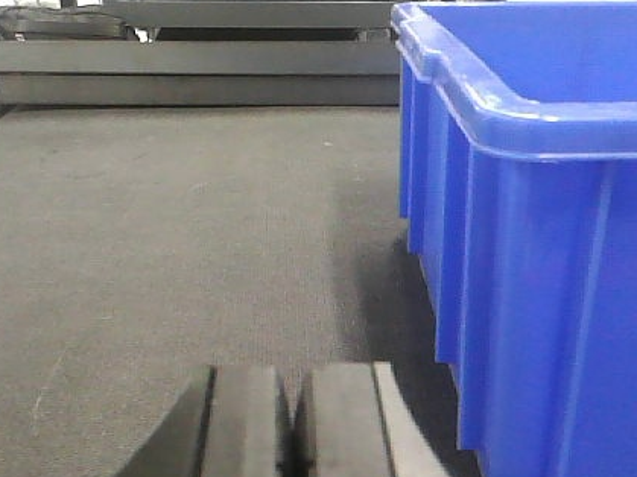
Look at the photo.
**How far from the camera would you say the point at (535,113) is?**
24.5 cm or so.

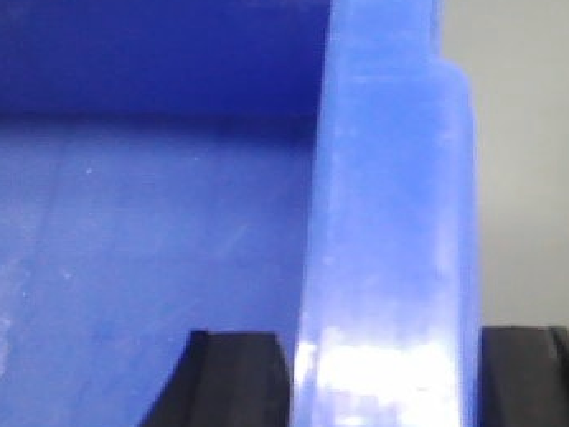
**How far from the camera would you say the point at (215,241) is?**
29.8 cm or so.

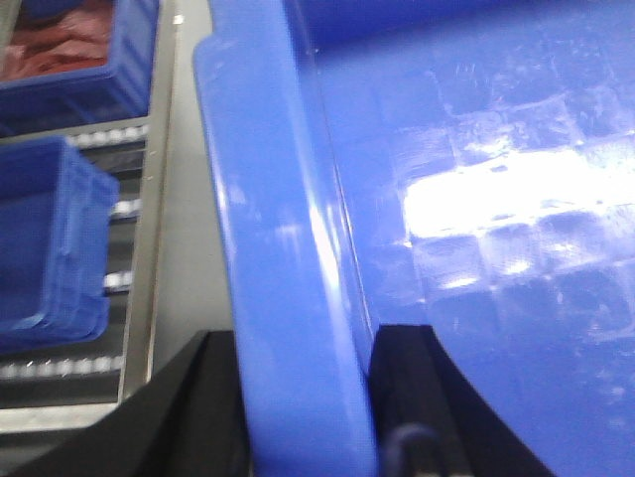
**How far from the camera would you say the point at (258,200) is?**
9.8 cm or so.

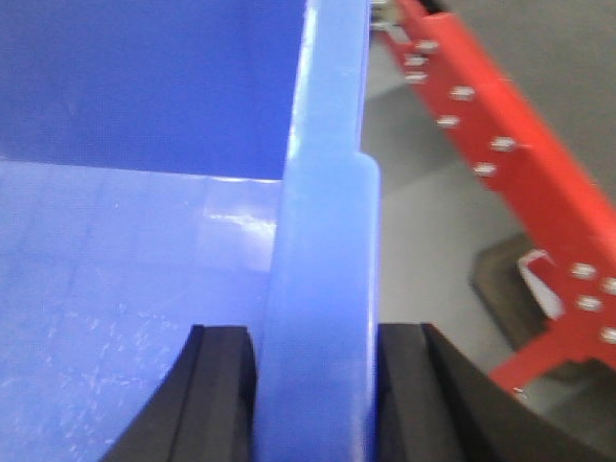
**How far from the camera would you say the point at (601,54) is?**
67.4 cm or so.

